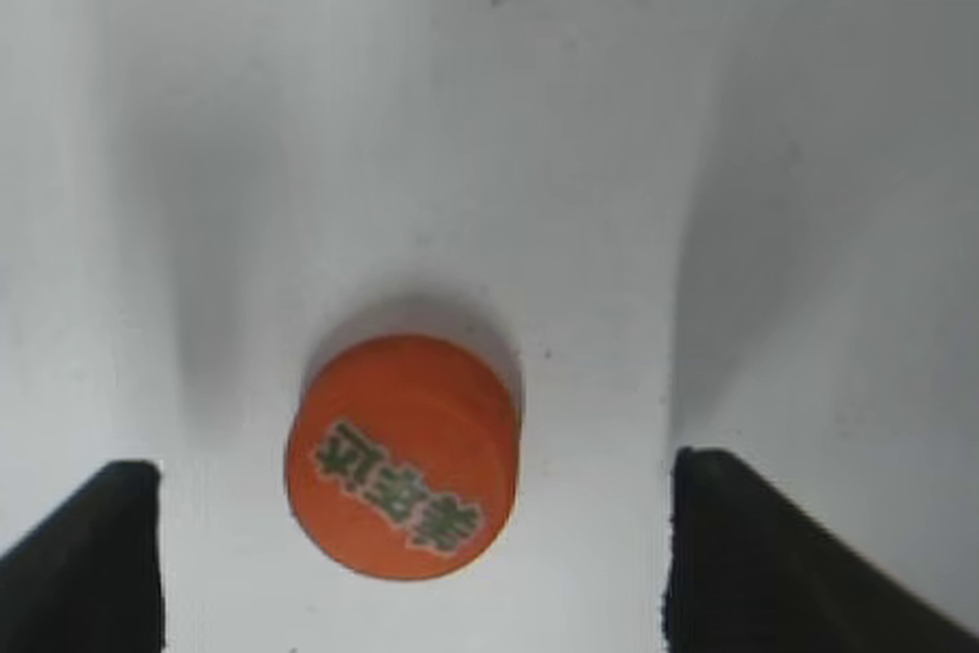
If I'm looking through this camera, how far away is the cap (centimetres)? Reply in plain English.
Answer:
Seen from the camera, the cap lies at a depth of 12.4 centimeters.
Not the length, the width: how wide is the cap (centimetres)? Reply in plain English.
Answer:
The breadth of the cap is about 2.8 centimeters.
